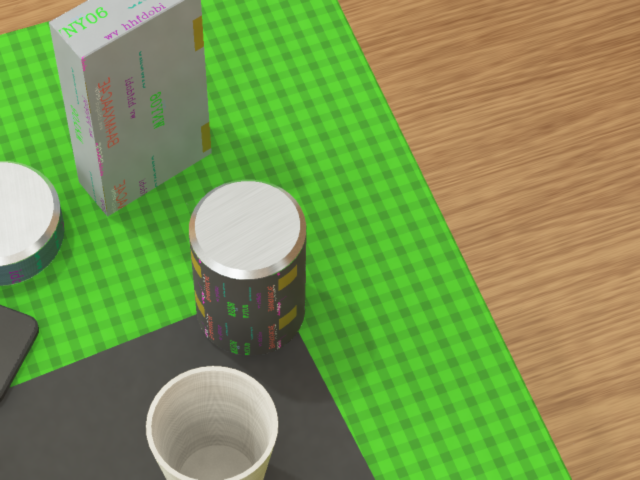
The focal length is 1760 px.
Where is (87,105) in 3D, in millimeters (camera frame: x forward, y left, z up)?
(1126, 149, 86)

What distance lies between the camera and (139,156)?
3.959ft

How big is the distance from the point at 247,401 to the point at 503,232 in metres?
0.974

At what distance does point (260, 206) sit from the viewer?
1113 millimetres

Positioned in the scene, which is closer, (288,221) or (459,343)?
(288,221)

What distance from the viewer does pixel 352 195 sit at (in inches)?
49.21

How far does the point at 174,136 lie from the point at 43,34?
170mm

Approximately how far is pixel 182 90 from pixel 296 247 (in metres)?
0.154

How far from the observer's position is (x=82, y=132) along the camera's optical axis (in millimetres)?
1172

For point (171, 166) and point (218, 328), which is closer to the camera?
point (218, 328)

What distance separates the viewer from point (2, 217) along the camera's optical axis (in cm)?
119.5

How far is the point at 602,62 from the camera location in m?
2.155

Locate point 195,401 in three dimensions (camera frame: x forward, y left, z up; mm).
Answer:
(1100, 78, -101)

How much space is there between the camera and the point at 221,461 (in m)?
1.137

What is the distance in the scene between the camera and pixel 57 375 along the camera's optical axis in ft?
3.845

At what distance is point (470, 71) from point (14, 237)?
3.458 feet

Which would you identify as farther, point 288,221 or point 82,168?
point 82,168
